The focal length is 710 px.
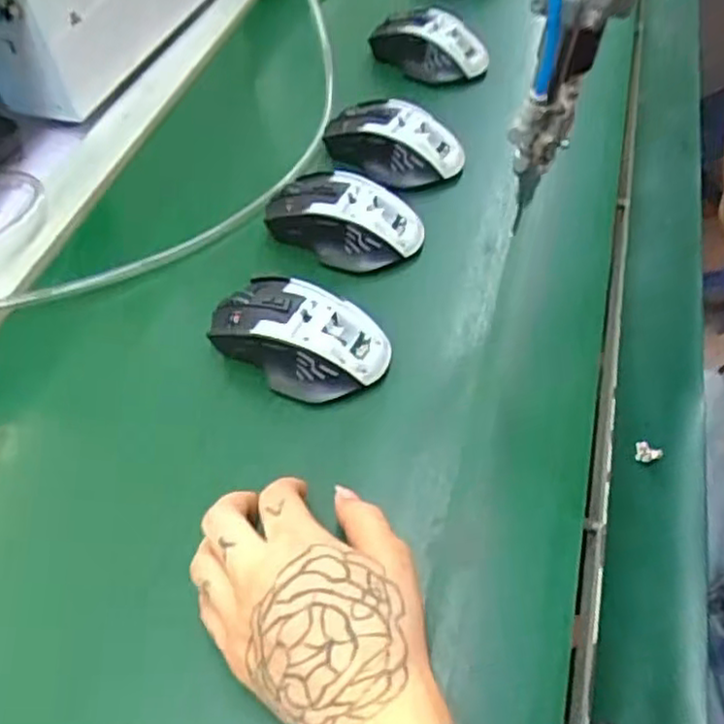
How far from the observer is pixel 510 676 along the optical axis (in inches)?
12.87

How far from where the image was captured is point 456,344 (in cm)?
46.2

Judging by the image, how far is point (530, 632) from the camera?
34.1cm

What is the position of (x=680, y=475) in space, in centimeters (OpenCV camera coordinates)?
(16.6, 5.9, 36.9)

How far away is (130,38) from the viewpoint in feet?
2.584

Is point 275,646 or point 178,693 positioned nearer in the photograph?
point 275,646

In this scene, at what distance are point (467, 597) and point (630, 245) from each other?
28.8cm

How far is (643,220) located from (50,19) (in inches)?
23.47

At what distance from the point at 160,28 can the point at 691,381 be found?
685mm

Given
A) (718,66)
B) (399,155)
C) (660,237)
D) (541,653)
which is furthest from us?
(718,66)

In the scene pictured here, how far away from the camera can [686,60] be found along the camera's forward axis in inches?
24.64

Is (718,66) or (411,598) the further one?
(718,66)

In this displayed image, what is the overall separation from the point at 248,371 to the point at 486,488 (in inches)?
6.51

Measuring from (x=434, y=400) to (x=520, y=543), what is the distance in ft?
0.329

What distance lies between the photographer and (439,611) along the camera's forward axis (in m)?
0.350

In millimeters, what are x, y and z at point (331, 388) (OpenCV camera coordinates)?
(-18, 16, 429)

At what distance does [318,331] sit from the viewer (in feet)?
1.415

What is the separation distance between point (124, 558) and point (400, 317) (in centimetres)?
32.2

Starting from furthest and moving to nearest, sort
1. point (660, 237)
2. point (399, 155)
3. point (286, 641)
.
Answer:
point (399, 155)
point (660, 237)
point (286, 641)

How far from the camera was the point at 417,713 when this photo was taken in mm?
262

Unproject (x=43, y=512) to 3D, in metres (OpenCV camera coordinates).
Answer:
(-0.254, 0.120, 0.565)

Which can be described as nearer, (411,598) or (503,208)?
(411,598)

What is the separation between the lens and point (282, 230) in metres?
0.519
